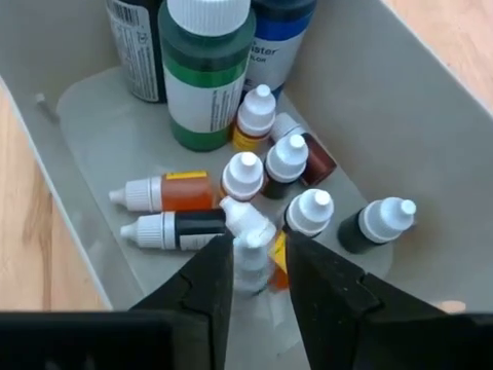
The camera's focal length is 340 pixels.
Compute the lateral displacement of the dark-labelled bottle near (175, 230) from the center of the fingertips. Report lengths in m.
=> 0.034 metres to the left
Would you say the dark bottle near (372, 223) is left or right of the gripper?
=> Right
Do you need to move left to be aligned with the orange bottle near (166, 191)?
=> Yep
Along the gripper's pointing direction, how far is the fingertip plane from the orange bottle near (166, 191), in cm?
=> 4.5 centimetres
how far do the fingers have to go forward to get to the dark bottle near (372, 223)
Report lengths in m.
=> 0.027 metres
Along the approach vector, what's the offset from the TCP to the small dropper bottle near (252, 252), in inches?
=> 0.6 inches
